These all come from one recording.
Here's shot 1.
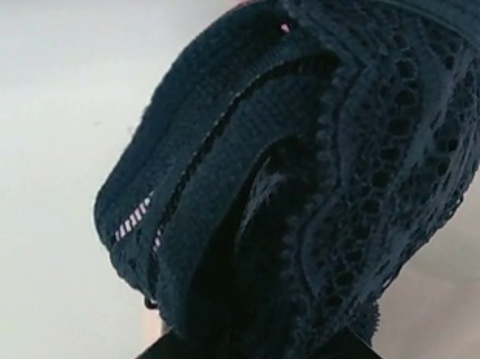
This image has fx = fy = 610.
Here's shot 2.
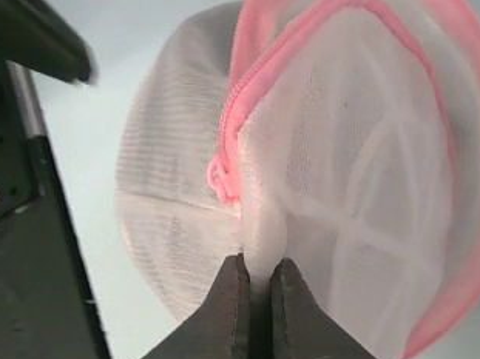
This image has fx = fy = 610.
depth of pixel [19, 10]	5.7 in
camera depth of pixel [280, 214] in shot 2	5.5 in
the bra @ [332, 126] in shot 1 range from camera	3.0 in
